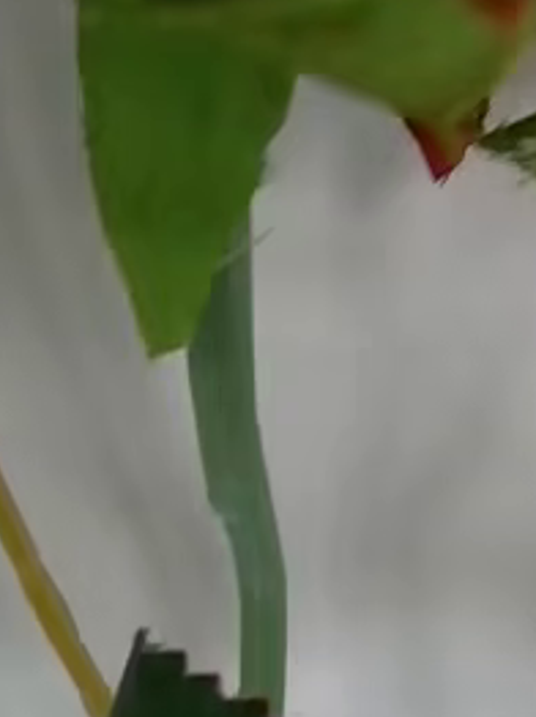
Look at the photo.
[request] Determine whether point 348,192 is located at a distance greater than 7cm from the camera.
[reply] Yes
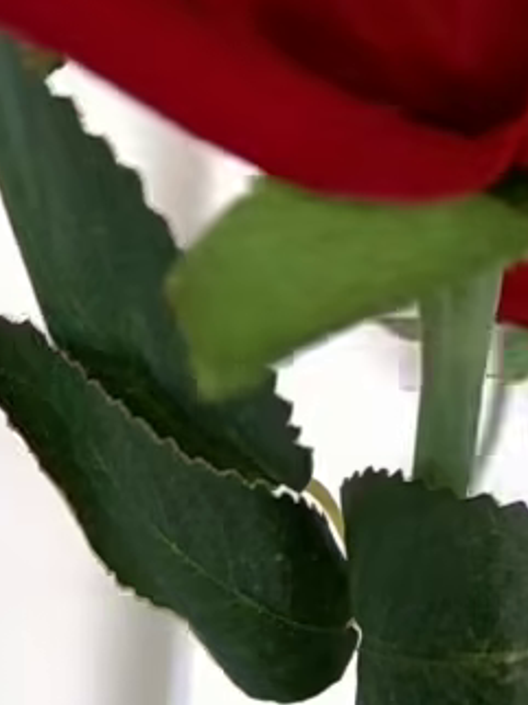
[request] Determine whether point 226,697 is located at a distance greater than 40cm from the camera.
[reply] No
